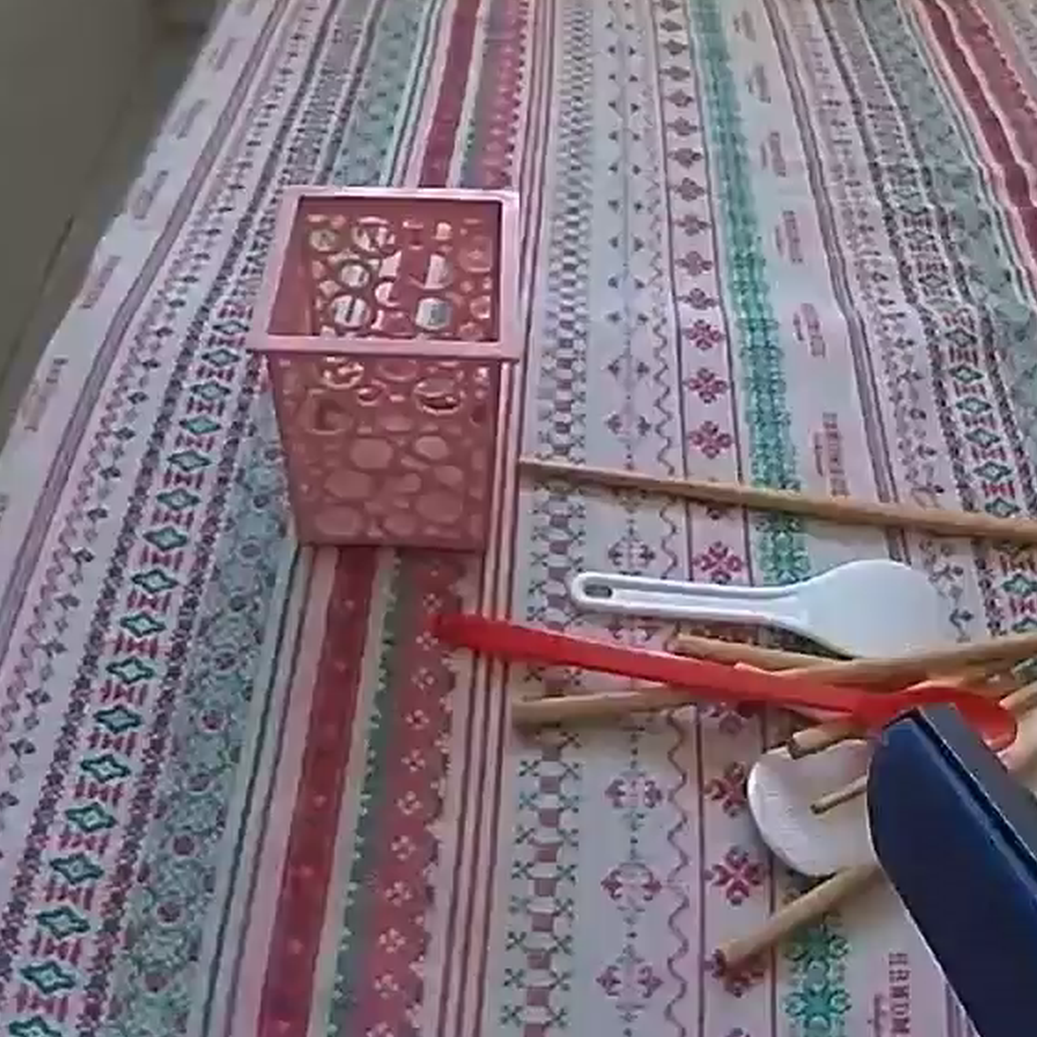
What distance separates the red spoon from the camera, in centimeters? About 36.6 centimetres
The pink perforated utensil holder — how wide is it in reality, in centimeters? About 7.3 centimetres
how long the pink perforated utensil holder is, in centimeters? About 12.0 centimetres
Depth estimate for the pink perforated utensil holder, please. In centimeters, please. About 34.6 centimetres
